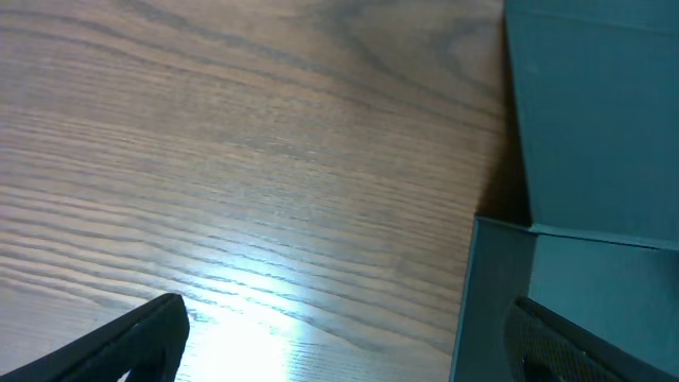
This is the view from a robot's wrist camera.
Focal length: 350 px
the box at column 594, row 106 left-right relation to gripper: right
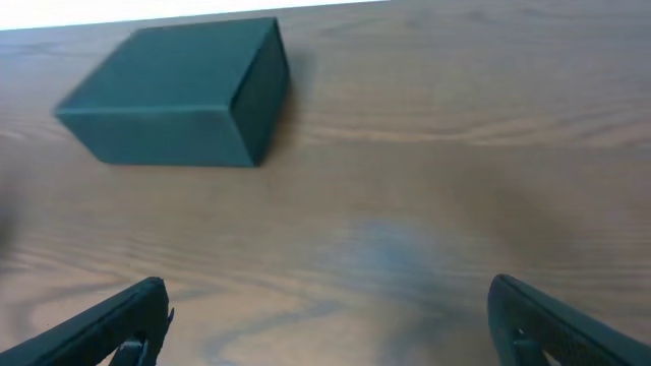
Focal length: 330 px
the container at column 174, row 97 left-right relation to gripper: left
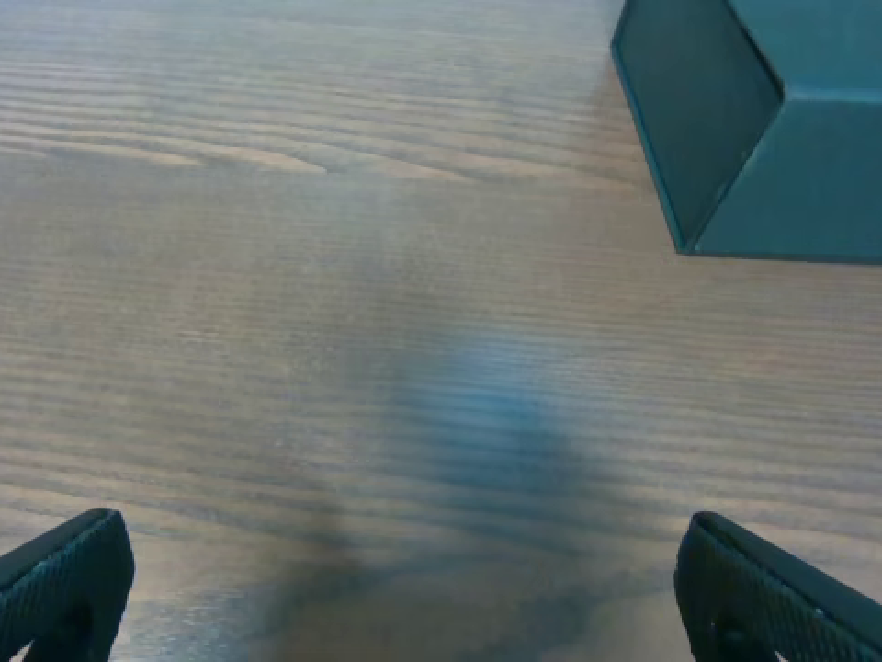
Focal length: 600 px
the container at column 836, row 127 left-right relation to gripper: right
